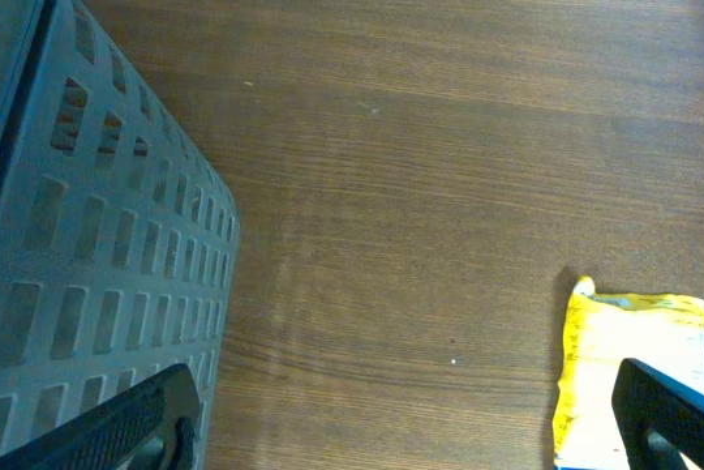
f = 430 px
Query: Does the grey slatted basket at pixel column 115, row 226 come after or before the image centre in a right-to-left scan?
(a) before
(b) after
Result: b
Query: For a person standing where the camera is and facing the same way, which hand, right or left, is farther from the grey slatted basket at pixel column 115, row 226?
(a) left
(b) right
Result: b
